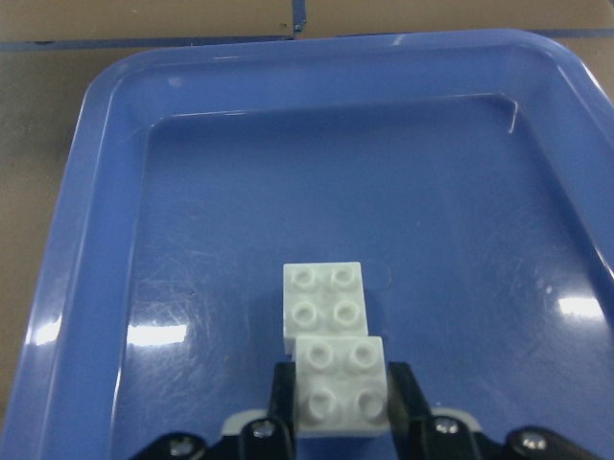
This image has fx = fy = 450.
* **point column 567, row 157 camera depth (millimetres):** 232
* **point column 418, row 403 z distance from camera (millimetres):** 127
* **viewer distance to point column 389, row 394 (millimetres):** 146
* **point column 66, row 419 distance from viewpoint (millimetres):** 153
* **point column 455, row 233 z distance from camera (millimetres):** 217
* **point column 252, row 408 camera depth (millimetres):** 172
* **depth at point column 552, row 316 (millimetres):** 193
